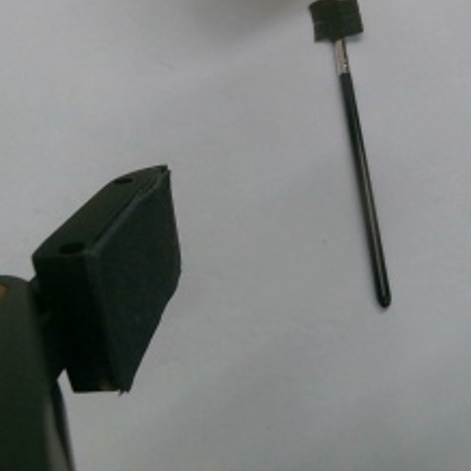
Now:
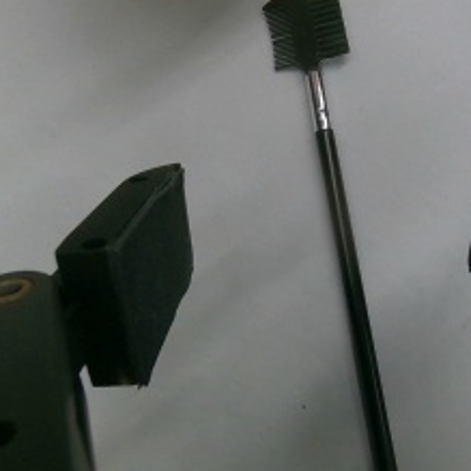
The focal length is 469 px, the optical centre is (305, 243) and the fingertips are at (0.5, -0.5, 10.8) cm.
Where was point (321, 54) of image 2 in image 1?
[345, 32]
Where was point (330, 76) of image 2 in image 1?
[349, 47]
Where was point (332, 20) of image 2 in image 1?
[353, 13]
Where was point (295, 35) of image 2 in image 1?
[329, 21]
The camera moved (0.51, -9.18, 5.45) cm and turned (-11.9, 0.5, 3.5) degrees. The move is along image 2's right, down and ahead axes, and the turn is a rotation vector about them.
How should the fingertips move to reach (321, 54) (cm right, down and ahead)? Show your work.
In image 1: (345, 32)
Lens distortion: small
Without the rotation = (345, 32) rotated by (11.9, -0.5, -3.5) degrees = (328, -101)
Parallax in y = -101 - 54 = -155 px
Pixels from centre = -101 - 243 = -344 px
Depth = (focal length * move down - pixels from centre * move ahead) / parallax = (469 * (-9.18) - (-344) * 5.45) / (-155) = (-4305.42 - (-1874.8)) / (-155) = -2430.62 / (-155) = 15.7 cm
Right of the camera = (x - centre x) * depth / focal length = (321 - 305) * 15.7 / 469 = 0.5 cm
Down from the camera = (y - centre y) * depth / focal length = (54 - 243) * 15.7 / 469 = -6.3 cm
Offset = (right, down, depth) - fingertips = (0.5, -6.3, 15.7) - (0.5, -0.5, 10.8) = (0.0, -5.8, 4.9) cm
Between the fingers? no
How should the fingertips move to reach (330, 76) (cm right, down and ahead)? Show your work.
In image 1: (349, 47)
Lens distortion: small
Without the rotation = (349, 47) rotated by (11.9, -0.5, -3.5) degrees = (333, -83)
Parallax in y = -83 - 76 = -159 px
Pixels from centre = -83 - 243 = -326 px
Depth = (focal length * move down - pixels from centre * move ahead) / parallax = (469 * (-9.18) - (-326) * 5.45) / (-159) = (-4305.42 - (-1776.7)) / (-159) = -2528.72 / (-159) = 15.9 cm
Right of the camera = (x - centre x) * depth / focal length = (330 - 305) * 15.9 / 469 = 0.8 cm
Down from the camera = (y - centre y) * depth / focal length = (76 - 243) * 15.9 / 469 = -5.7 cm
Offset = (right, down, depth) - fingertips = (0.8, -5.7, 15.9) - (0.5, -0.5, 10.8) = (0.3, -5.2, 5.1) cm
Between the fingers? no
